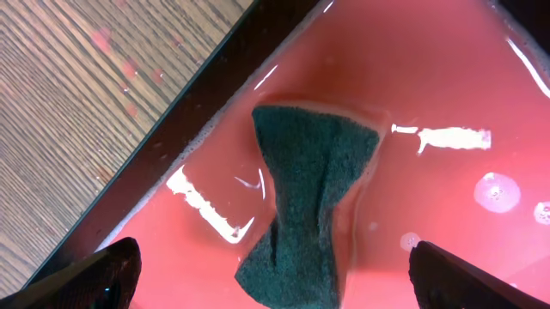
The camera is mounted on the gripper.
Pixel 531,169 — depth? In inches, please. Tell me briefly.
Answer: Maybe 4.4 inches.
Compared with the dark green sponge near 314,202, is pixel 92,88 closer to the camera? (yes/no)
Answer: no
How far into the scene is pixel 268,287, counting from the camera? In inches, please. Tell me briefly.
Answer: About 4.7 inches from the camera.
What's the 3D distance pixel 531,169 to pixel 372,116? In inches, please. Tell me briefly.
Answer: Just about 2.6 inches.
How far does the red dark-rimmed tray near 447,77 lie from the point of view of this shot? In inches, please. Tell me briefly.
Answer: Looks like 4.4 inches.
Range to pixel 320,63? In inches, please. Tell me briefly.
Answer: Approximately 4.7 inches.
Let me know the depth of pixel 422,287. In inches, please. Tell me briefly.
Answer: 3.5 inches or so.
